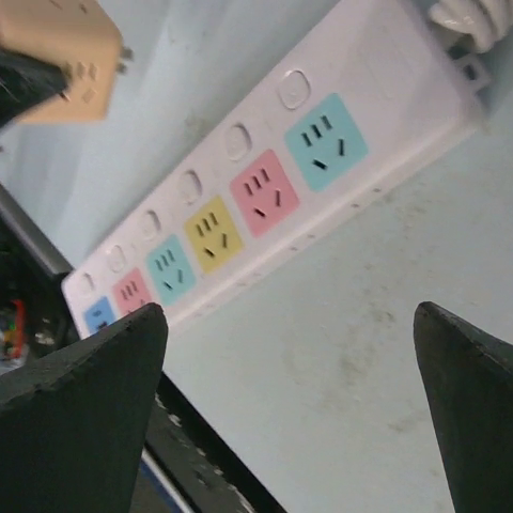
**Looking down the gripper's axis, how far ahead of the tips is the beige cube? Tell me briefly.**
132 millimeters in the pointing direction.

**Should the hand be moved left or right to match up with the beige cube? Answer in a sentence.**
For the beige cube, it's left.

